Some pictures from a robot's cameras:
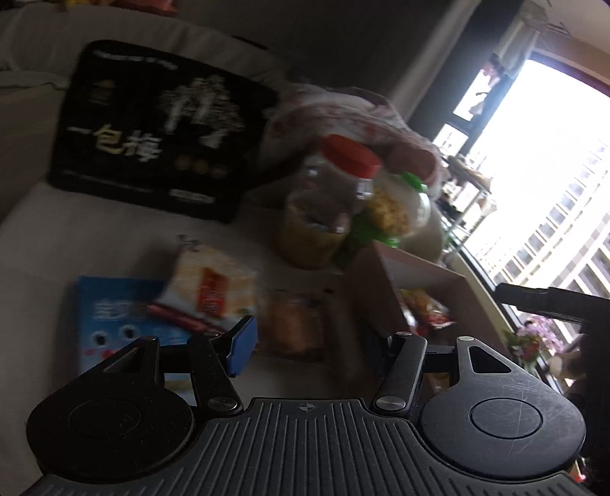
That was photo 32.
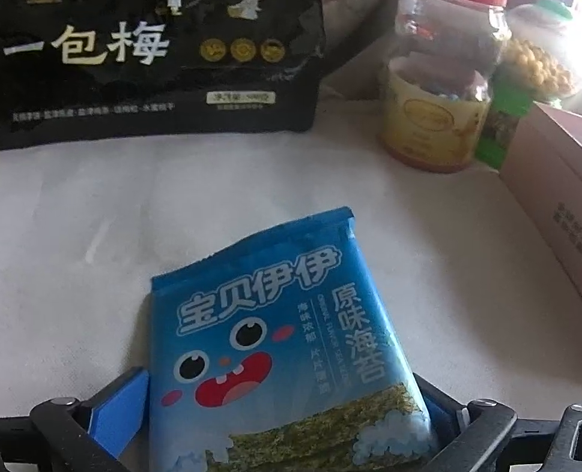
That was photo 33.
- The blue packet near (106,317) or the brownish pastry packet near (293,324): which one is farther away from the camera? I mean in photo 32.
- The brownish pastry packet is the more distant one.
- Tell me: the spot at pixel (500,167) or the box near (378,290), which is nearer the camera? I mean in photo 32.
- That would be the box near (378,290).
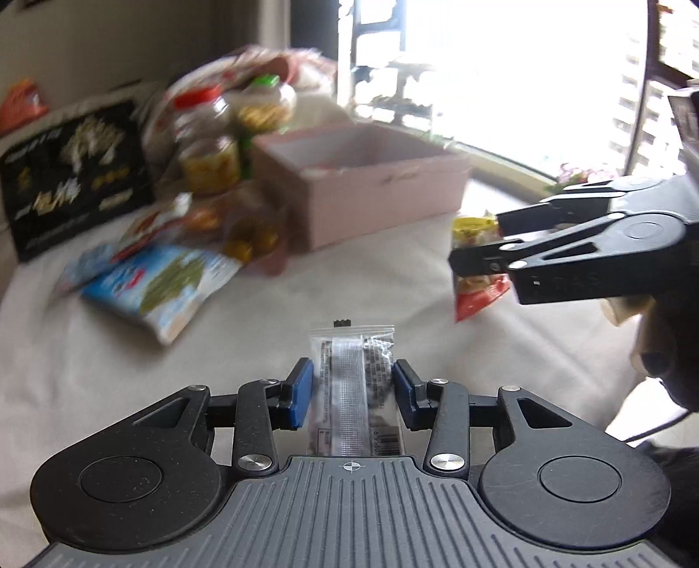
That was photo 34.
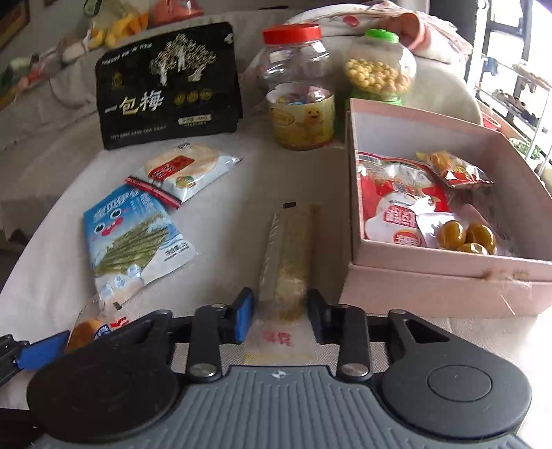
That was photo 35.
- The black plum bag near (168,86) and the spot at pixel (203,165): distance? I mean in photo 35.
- It comes to 0.165 m.
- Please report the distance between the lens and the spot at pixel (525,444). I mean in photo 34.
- I'd say 0.061 m.
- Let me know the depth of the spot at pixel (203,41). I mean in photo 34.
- Close to 0.865 m.
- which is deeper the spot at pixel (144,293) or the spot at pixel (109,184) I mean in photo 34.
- Looks like the spot at pixel (109,184).
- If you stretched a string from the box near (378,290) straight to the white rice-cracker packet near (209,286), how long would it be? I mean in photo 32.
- ~0.162 m
